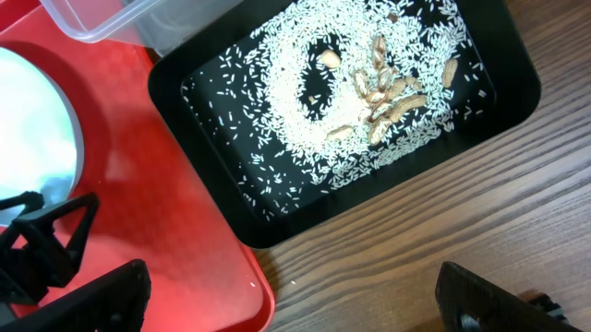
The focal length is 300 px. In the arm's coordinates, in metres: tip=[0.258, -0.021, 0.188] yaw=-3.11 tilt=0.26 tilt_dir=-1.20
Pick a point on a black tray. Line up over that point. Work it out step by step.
Black tray: at (512, 81)
Where the gripper would land: (312, 165)
Error right in the image ≈ 0.160 m
Error up in the image ≈ 0.077 m
Image right, in the arm's axes = (cos(yaw), sin(yaw)) = (cos(-3.11), sin(-3.11)) = (-1.000, -0.032)
Image up, in the arm's axes = (-sin(yaw), cos(yaw)) = (0.032, -1.000)
Move = error right × image right + error up × image up = 0.160 × (-1.000, -0.032) + 0.077 × (0.032, -1.000) = (-0.158, -0.082) m
Goal = tip + move = (0.258, -0.021) + (-0.158, -0.082) = (0.100, -0.103) m
Distance to move = √((-0.158)² + (-0.082)²) = 0.178 m
Lined up before moving (within 0.02 m)? 0.178 ≥ 0.02, so no
